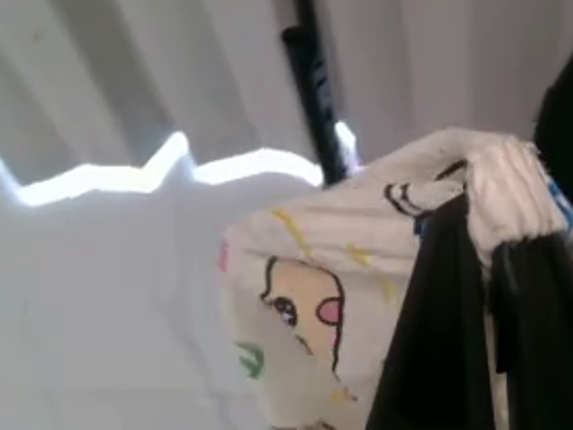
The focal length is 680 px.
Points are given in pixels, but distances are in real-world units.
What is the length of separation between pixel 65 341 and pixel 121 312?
0.367ft

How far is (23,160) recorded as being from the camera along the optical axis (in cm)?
163.9

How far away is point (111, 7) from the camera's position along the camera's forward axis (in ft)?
4.581

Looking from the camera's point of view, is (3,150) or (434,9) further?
(3,150)

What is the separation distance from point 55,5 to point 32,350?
660 mm

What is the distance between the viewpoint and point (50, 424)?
1296 millimetres

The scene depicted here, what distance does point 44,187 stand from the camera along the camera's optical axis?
159.5cm

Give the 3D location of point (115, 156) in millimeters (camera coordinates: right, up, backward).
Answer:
(-366, 126, -1605)

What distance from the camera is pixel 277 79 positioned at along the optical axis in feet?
4.756

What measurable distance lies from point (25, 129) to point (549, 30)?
117.3 cm

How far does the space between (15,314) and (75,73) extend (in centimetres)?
51.1

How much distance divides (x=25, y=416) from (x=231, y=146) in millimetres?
668

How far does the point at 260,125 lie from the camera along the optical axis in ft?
5.172

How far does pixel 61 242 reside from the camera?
59.60 inches

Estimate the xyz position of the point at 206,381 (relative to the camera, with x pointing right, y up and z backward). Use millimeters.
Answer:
(-140, -308, -1291)

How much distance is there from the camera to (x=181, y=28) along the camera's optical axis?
1416 mm

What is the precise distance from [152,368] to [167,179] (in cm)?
42.8

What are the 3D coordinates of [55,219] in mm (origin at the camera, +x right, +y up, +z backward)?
(-474, -11, -1548)

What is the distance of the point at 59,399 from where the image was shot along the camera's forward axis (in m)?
1.322
